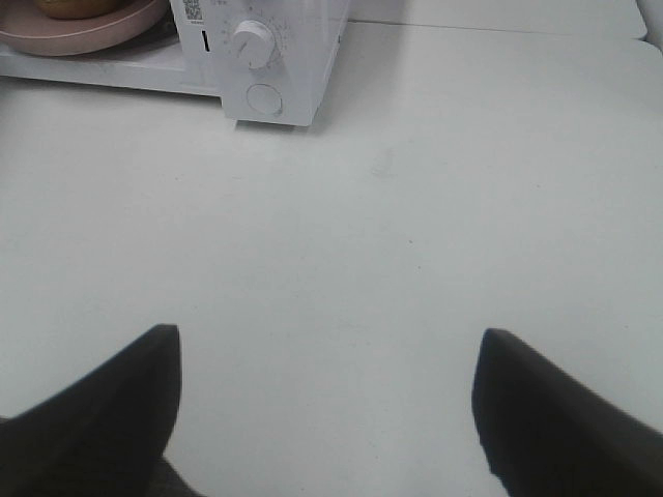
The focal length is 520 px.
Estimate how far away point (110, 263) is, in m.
0.439
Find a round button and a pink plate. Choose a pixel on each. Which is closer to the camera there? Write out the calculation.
Round button: pixel (252, 44), depth ≈ 44.2 cm
Pink plate: pixel (99, 30), depth ≈ 53.4 cm
Depths: 44.2 < 53.4
Closer to the camera: round button
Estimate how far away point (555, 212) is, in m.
0.461
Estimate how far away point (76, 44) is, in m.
0.534
